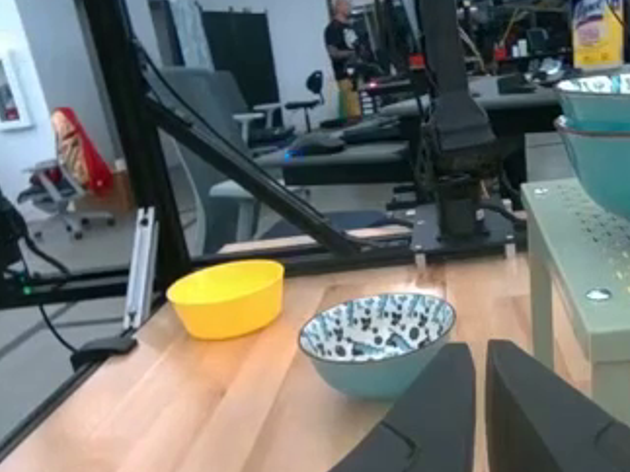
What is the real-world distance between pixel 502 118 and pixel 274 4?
5.129 metres

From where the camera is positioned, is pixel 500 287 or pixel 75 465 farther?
pixel 500 287

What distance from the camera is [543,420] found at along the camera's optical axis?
0.232ft

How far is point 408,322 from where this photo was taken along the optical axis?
1.677 feet

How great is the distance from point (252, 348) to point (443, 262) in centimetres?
25.9

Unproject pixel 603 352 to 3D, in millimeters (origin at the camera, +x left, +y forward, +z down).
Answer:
(-97, 198, 39)

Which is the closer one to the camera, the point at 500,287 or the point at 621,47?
the point at 500,287

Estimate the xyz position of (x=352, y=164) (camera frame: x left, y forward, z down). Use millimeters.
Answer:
(-75, 1221, -135)

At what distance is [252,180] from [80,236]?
15.316 feet

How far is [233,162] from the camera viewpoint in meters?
0.762

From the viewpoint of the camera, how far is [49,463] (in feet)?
1.610

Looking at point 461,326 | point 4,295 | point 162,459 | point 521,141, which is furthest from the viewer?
point 521,141

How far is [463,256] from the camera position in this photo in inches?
29.19

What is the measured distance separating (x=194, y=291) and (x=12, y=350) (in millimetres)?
2724

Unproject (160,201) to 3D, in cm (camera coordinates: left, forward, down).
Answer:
(17.7, 79.2, -4.0)

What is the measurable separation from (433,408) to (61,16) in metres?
5.887

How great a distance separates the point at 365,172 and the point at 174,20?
495.2 cm

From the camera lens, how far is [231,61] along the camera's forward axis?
6.071 metres

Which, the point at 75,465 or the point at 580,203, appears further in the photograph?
the point at 75,465

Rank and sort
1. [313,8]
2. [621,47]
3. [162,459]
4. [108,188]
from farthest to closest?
[313,8], [108,188], [621,47], [162,459]

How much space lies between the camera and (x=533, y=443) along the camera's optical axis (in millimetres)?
69

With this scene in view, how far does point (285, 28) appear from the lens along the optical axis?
5.812 metres

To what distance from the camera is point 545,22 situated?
134.7cm
